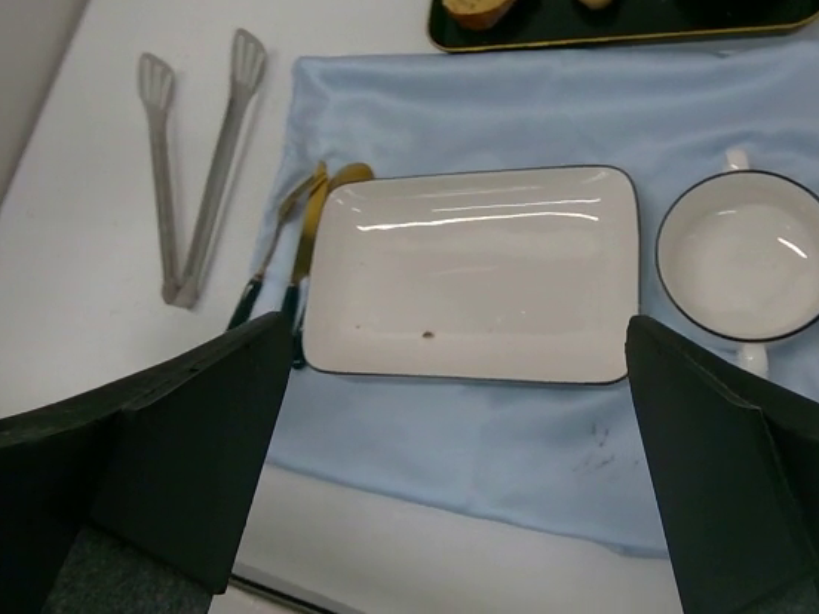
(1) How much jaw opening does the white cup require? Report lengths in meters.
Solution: 0.106
